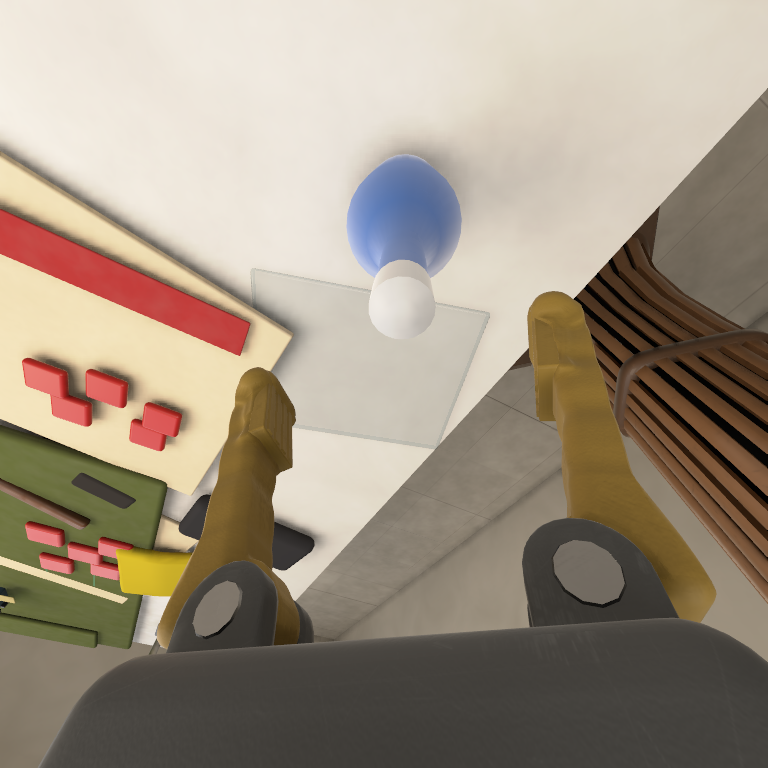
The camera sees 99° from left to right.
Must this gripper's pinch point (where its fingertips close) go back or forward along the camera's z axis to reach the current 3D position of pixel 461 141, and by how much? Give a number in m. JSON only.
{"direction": "forward", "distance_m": 0.267}

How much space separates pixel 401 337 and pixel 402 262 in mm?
38

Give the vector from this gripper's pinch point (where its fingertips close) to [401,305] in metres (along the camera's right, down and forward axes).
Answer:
(0.002, -0.026, 0.013)

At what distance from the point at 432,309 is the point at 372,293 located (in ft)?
0.10

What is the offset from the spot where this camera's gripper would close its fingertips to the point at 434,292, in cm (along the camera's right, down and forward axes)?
(7.3, -13.4, 37.9)

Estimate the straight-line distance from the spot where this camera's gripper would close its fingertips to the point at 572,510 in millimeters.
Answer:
86

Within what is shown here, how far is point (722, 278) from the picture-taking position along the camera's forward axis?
3.934 feet

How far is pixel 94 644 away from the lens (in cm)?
143.6

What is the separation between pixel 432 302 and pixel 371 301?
28 mm

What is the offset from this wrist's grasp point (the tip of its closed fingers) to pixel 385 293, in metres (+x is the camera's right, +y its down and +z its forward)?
(-0.005, -0.032, 0.014)

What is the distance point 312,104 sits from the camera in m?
0.39

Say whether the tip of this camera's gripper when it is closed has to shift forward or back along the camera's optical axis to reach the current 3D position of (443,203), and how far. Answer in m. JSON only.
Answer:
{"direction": "forward", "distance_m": 0.129}

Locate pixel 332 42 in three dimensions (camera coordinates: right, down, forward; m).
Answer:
(-0.056, -0.371, 0.357)

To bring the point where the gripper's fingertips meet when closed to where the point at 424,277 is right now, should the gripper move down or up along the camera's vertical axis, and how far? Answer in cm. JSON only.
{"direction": "up", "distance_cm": 4.2}

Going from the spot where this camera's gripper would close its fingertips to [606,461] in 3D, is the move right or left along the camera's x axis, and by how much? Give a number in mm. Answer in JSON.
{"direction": "right", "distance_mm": 38}

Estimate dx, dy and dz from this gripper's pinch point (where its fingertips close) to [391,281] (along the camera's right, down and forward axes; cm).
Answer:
(-0.2, -3.7, 1.2)

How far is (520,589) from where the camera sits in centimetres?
173.5

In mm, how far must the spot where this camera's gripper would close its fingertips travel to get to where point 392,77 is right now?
412

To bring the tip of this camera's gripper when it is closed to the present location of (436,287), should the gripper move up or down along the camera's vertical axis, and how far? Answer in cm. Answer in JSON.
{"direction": "up", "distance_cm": 14.1}

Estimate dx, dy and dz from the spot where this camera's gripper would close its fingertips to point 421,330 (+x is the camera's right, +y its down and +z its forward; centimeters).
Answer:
(1.3, -1.7, 2.5)
